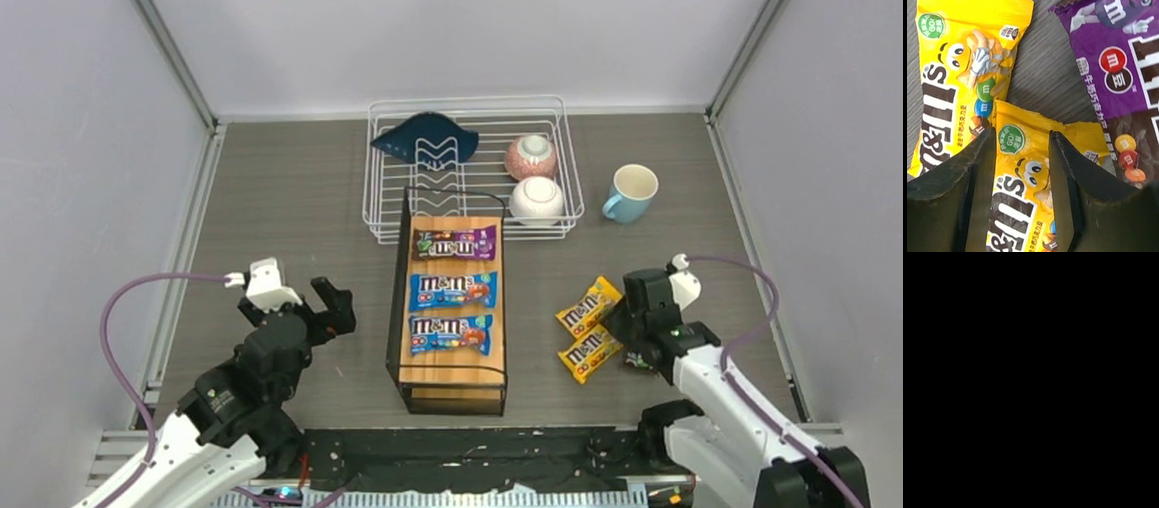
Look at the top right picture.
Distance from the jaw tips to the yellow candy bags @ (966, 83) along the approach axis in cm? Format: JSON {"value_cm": 2.4}
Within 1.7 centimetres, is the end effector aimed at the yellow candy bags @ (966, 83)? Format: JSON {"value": false}
